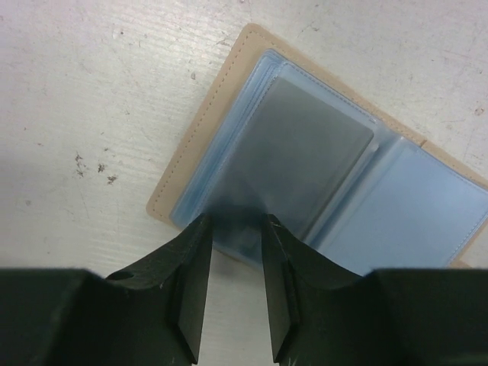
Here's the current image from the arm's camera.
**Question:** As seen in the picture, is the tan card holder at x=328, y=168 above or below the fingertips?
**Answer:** above

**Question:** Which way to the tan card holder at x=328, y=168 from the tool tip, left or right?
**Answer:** right

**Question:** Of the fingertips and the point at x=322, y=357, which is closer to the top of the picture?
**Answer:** the fingertips

